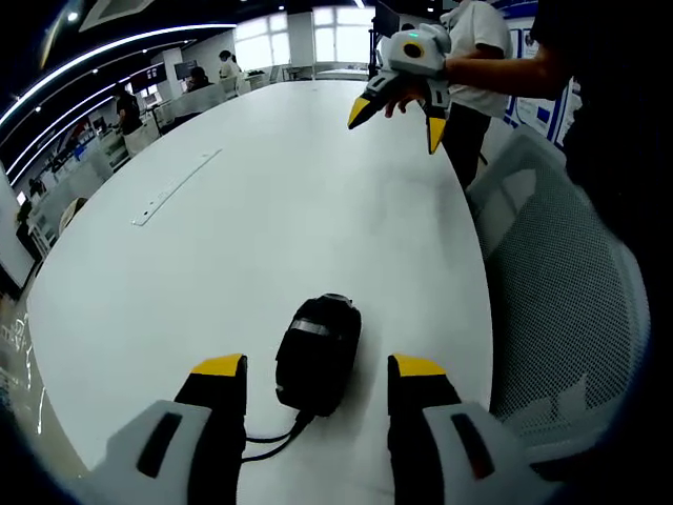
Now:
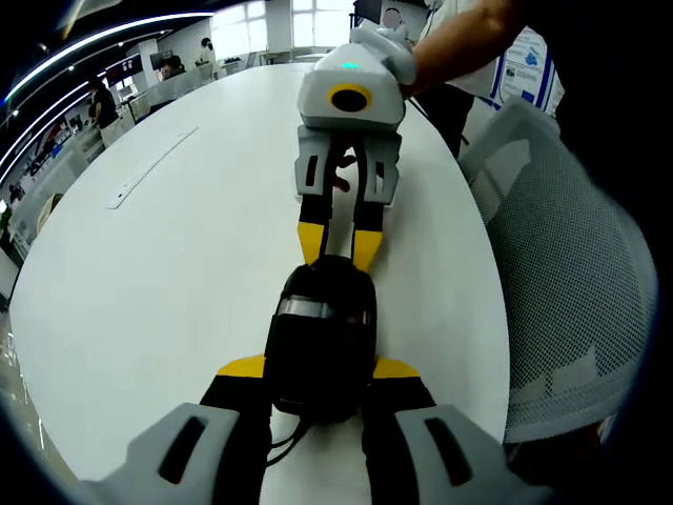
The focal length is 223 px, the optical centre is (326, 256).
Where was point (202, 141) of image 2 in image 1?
[228, 163]
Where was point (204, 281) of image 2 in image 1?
[231, 298]
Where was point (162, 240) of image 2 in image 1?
[192, 258]
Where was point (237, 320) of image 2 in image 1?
[258, 333]
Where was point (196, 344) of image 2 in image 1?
[221, 350]
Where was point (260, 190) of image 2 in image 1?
[281, 220]
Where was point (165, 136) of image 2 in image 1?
[192, 152]
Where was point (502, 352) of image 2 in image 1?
[486, 375]
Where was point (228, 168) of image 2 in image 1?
[253, 195]
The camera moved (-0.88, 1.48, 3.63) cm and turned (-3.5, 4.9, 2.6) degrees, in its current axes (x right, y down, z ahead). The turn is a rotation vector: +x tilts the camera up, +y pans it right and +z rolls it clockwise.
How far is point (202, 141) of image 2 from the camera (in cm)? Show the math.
In image 1: (228, 163)
Lens distortion: too large to triangulate
Depth ≈ 36.3 cm
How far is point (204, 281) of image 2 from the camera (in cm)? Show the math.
In image 1: (231, 298)
Lens distortion: too large to triangulate
Depth ≈ 18.5 cm
